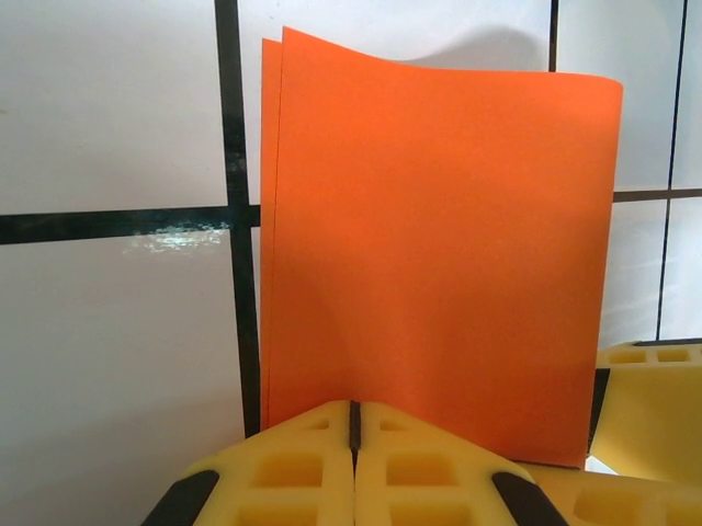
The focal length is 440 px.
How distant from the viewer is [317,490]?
6.0 cm

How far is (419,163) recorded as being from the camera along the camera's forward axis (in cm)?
9.0

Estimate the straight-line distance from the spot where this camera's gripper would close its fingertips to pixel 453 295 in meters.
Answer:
0.036

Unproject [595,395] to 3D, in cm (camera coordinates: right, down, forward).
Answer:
(7.6, 4.0, 13.3)

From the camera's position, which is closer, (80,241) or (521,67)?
(80,241)

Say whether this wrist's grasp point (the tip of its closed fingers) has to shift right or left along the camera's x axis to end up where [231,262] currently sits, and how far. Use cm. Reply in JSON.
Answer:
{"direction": "left", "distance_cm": 2.2}

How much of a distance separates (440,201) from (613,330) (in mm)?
123

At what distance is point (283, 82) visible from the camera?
0.078 metres

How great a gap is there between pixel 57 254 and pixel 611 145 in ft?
0.348

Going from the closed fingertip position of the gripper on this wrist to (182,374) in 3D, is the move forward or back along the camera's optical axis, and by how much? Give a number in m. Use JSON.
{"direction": "back", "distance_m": 0.020}

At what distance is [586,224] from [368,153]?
0.170 ft

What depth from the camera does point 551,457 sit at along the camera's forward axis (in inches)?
4.36

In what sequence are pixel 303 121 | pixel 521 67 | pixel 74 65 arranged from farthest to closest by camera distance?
pixel 521 67, pixel 303 121, pixel 74 65

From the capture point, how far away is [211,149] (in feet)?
0.237

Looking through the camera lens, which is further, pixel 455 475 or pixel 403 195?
pixel 403 195

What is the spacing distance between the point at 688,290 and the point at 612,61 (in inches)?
5.41

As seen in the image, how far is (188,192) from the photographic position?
7.1 cm

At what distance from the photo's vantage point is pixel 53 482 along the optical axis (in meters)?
0.064

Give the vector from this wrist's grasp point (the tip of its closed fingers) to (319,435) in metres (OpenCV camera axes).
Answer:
(-0.006, -0.005, -0.019)

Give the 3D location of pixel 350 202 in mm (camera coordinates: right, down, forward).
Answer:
(0, -13, 86)

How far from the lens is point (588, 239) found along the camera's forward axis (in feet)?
0.318

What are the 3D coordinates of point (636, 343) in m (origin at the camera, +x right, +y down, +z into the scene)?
(0.098, 0.026, 0.146)

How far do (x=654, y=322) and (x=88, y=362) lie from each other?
22.3 centimetres

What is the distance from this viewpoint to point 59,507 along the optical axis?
65 millimetres

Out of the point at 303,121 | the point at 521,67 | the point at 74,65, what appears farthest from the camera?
the point at 521,67

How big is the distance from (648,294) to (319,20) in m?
0.184

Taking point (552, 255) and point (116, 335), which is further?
point (552, 255)
